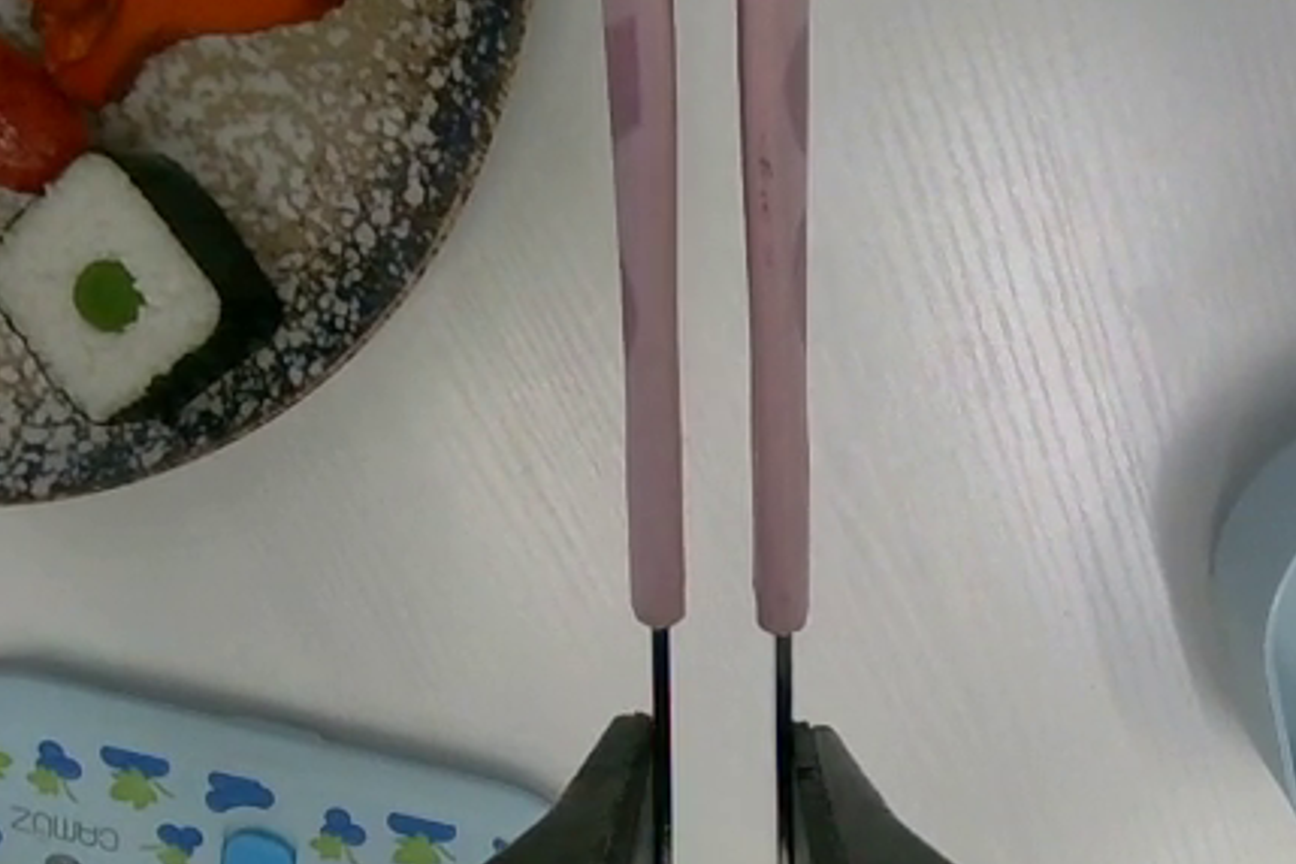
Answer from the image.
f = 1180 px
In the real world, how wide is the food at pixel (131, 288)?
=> 5 cm
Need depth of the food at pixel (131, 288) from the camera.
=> 22 cm
